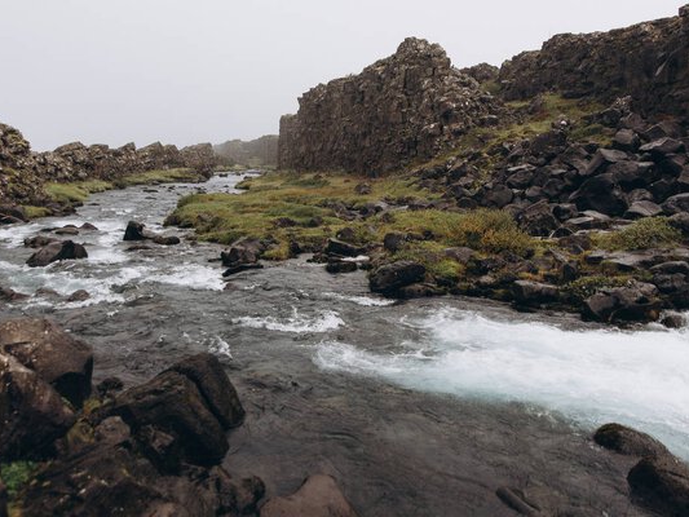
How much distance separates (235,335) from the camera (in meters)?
20.7

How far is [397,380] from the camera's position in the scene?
16.7m

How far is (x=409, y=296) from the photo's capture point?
26.5m

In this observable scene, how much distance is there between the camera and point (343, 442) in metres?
13.0

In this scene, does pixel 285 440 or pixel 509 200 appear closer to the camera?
pixel 285 440

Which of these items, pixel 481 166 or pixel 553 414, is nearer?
pixel 553 414

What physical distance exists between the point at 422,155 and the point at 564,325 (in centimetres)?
5369

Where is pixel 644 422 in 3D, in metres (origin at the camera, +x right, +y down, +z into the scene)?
(8.70, 4.74, 14.25)

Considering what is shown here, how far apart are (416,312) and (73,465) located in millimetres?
17033

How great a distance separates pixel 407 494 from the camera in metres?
11.1

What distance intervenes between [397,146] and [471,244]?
4592 centimetres

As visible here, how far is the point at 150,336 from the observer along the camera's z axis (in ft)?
65.7

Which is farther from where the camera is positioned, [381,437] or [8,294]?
[8,294]

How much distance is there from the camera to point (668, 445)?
13.2 m

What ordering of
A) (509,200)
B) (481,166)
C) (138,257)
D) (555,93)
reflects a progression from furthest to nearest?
1. (555,93)
2. (481,166)
3. (509,200)
4. (138,257)

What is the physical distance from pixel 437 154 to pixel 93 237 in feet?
153

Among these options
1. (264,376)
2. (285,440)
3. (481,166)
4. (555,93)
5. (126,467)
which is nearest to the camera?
(126,467)

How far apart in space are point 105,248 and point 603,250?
1393 inches

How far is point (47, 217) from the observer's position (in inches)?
2190

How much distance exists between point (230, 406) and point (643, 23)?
77.5 metres

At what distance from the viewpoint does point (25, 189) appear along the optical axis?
59.9m

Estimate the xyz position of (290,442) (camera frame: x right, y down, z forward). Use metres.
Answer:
(-1.44, 4.89, 12.91)

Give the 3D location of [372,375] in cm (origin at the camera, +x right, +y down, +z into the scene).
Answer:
(99, 409, 1703)
